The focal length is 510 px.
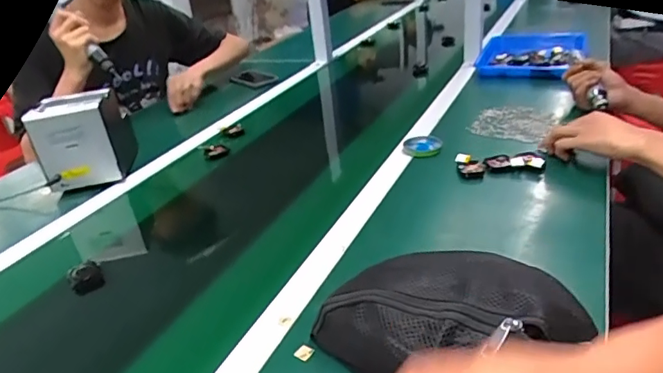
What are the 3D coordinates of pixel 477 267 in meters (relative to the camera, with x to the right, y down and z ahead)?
(0.136, 0.076, 0.472)

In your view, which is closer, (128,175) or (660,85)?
(128,175)

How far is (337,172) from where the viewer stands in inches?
68.18

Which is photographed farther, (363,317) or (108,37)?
(108,37)

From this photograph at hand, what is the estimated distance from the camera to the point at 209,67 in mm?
1577

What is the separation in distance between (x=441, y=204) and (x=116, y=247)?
2.060 ft

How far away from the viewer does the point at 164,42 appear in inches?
55.36

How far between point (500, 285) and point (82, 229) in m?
0.80

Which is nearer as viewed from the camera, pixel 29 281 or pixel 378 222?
pixel 378 222

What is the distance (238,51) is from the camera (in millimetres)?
1524

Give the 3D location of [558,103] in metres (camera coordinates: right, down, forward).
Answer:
(0.481, -0.176, 1.070)

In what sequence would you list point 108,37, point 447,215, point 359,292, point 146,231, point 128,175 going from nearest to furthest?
point 359,292
point 447,215
point 128,175
point 146,231
point 108,37

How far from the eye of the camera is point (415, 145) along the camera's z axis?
3.025 ft

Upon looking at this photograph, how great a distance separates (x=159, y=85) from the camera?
1379 mm

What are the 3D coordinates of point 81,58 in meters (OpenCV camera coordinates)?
(-0.549, -0.282, 1.110)

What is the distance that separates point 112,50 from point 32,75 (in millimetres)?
262

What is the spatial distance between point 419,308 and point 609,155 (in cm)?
49.3

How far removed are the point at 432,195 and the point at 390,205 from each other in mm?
64

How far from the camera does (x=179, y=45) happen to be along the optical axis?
142.2 centimetres

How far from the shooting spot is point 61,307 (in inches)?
26.15

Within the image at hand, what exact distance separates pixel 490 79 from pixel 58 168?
39.42 inches

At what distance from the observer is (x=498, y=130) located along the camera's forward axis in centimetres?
98.2

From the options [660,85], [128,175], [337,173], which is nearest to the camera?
[128,175]
